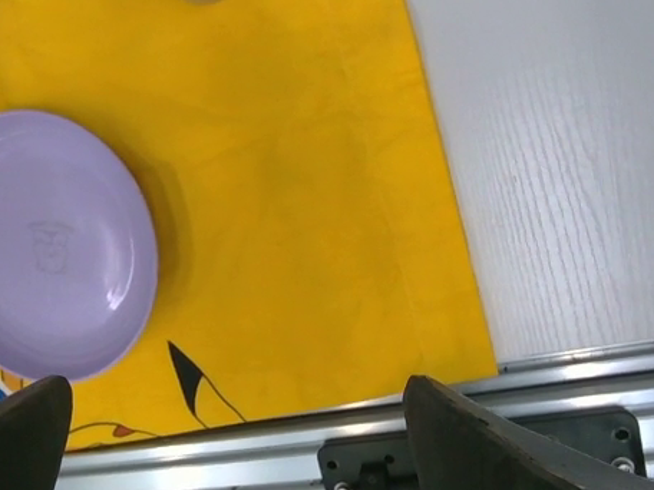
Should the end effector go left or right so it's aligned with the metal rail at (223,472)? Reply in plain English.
Left.
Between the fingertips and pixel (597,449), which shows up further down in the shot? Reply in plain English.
In the shot, pixel (597,449) appears further down.
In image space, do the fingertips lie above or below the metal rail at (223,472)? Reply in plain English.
In the image, the fingertips are above the metal rail at (223,472).
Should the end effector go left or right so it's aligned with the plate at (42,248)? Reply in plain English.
Left.
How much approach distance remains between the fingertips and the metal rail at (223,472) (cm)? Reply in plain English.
10.0 cm more.
